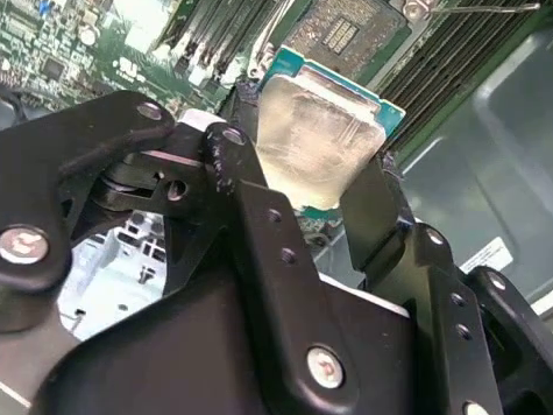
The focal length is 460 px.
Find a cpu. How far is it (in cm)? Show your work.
Location: (317, 133)
Endpoints: (257, 106), (362, 166)
Span in the image = sqrt((362 - 257)**2 + (166 - 106)**2) = 121 px
Physical span ~ 4.0 cm
Distance from the camera = focal length * physical span / span in the image = 460 * 4.0 / 121 = 15.2 cm
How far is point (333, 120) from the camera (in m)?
0.14
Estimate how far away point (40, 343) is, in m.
0.06
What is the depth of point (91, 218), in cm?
9.6
